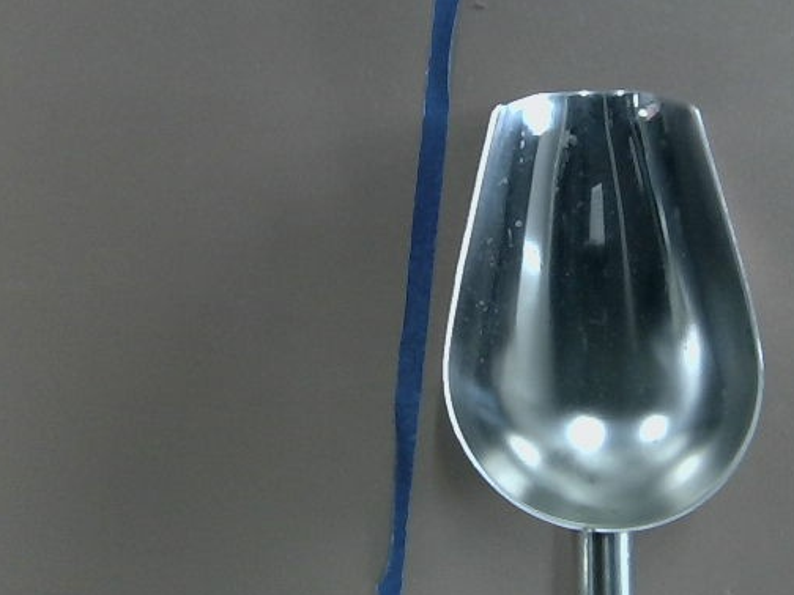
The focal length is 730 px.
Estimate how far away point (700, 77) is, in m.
0.269
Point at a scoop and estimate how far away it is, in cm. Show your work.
Location: (602, 364)
Edge pixels: (445, 358), (760, 358)
Span in the image = 760 − 445 = 315 px
Physical span ≈ 10.8 cm
Depth = focal length × physical span ÷ span in the image = 730 × 10.8 ÷ 315 = 25.0 cm
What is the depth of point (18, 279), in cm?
28.9
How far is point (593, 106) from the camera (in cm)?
26.0
